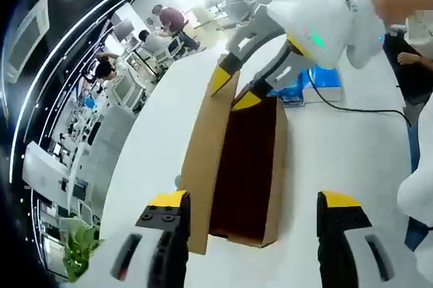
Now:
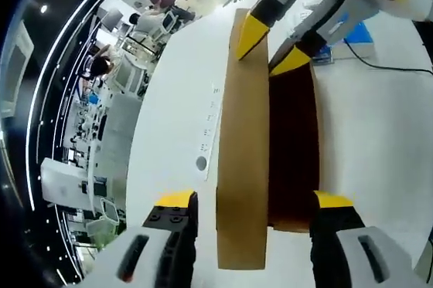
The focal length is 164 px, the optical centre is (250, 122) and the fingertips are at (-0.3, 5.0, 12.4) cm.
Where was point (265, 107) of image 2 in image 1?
[221, 138]
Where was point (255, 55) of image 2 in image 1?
[224, 94]
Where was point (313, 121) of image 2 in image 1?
[270, 154]
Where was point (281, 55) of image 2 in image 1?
[240, 96]
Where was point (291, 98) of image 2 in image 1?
[257, 132]
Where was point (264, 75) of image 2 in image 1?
[226, 110]
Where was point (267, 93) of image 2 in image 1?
[225, 126]
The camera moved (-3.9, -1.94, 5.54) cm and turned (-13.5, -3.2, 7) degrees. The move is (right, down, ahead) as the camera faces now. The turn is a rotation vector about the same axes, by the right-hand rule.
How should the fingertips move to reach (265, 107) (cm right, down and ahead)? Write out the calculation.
In image 1: (221, 138)
Lens distortion: small
With the camera's turn undone = (221, 138) rotated by (13.5, 3.2, -7) degrees = (230, 102)
Shift in x = 230 - 265 = -35 px
Pixels from centre = 230 - 250 = -20 px
Depth = (focal length * move right - pixels from centre * move ahead) / shift = (164 * (-3.9) - (-20) * 5.54) / (-35) = (-639.6 - (-110.8)) / (-35) = -528.8 / (-35) = 15.1 cm
Right of the camera = (x - centre x) * depth / focal length = (265 - 250) * 15.1 / 164 = 1.4 cm
Down from the camera = (y - centre y) * depth / focal length = (107 - 122) * 15.1 / 164 = -1.4 cm
From the fingertips = (right, down, depth) - fingertips = (1.4, -1.4, 15.1) - (-0.3, 5.0, 12.4) = (1.7, -6.4, 2.7) cm
Would closing now pinch that exact spot? no
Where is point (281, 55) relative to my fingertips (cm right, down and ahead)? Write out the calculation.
In image 1: (240, 96)
Lens distortion: too large to triangulate
Estimated depth ≈ 14.5 cm
Right of the camera ≈ 3.0 cm
Down from the camera ≈ -6.4 cm
From the fingertips = (right, down, depth) - fingertips = (3.0, -6.4, 14.5) - (-0.3, 5.0, 12.4) = (3.3, -11.4, 2.1) cm
Would closing now pinch that exact spot? no
